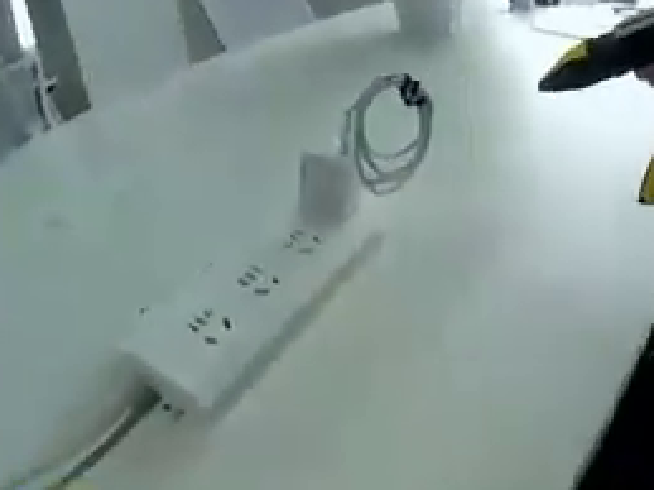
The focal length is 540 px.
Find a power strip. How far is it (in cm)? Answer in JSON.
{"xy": [205, 342], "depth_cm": 27.3}
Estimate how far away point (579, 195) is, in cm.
39.6
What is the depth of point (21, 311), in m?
0.371
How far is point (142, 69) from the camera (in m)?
2.566
